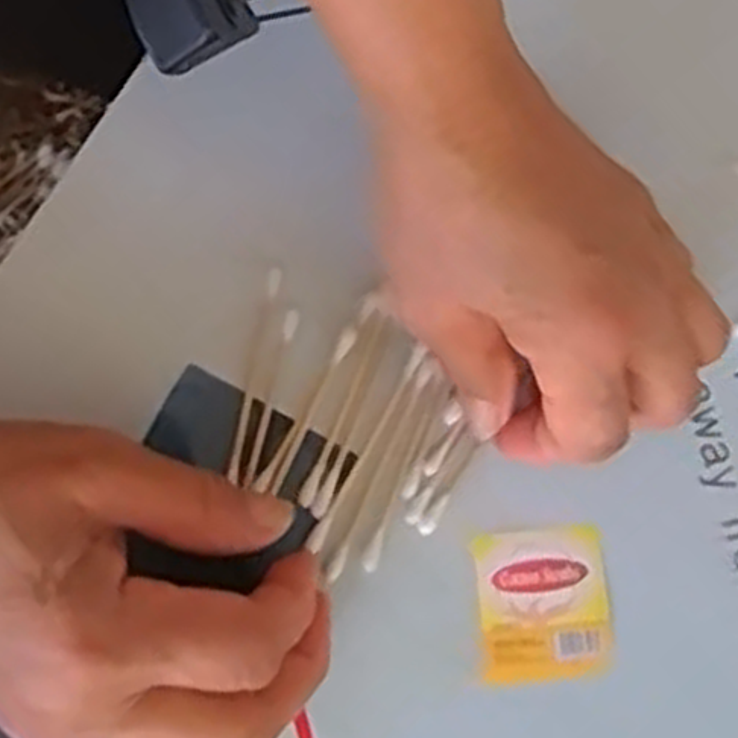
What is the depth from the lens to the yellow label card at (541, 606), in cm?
35.4
